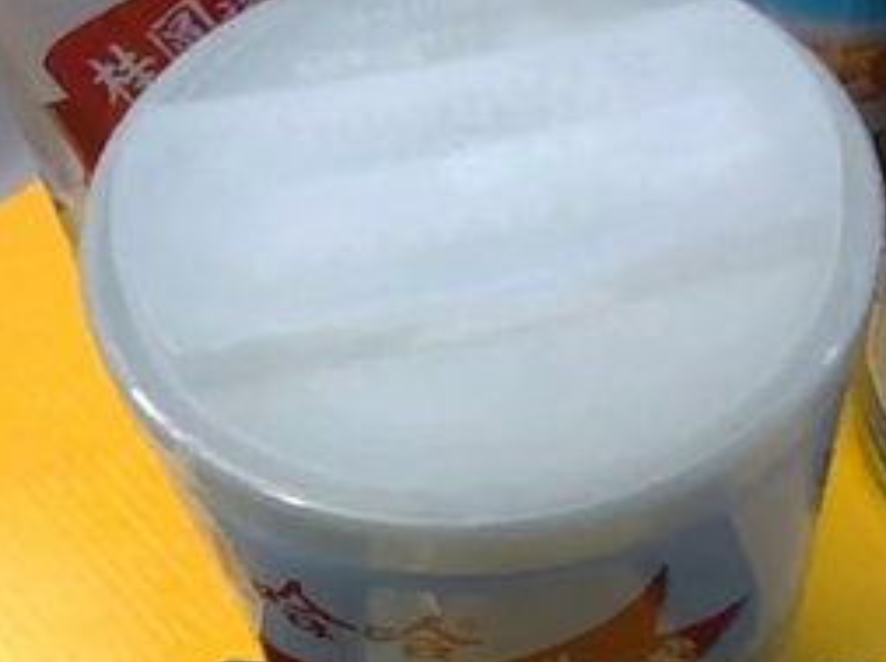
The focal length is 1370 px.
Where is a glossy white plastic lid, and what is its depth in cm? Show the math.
Pixel: (485, 243)
Opposite edges: (115, 371), (854, 120)
Apparent span = sqrt((854 - 115)**2 + (371 - 120)**2) = 780 px
True span ~ 6.3 cm
Distance from the camera = focal length * true span / apparent span = 1370 * 6.3 / 780 = 11.1 cm
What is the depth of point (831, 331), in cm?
10.4
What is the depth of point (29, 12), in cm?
18.3
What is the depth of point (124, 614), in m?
0.229
